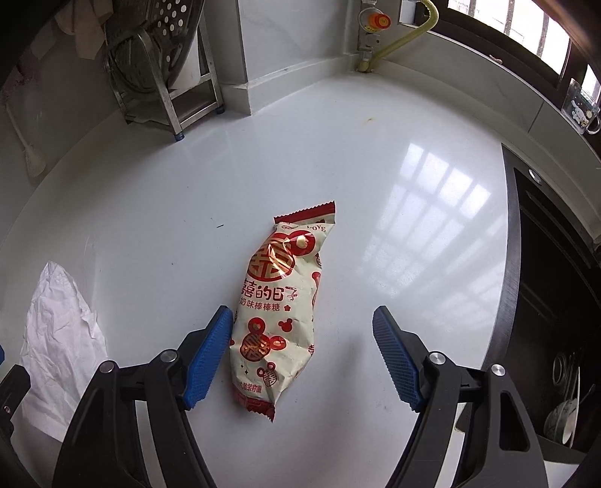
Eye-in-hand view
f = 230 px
[INFO] camera depth of the spot at (486,146): 24.4 centimetres.
[INFO] farther item, the spot at (158,230) vs the spot at (331,321): The spot at (158,230).
[INFO] the spot at (479,211) camera range: 17.7 centimetres.
[INFO] camera depth of the spot at (381,358): 12.1 centimetres.
[INFO] estimated depth of the spot at (439,262): 15.1 centimetres.
[INFO] depth at the spot at (446,231): 16.4 centimetres.
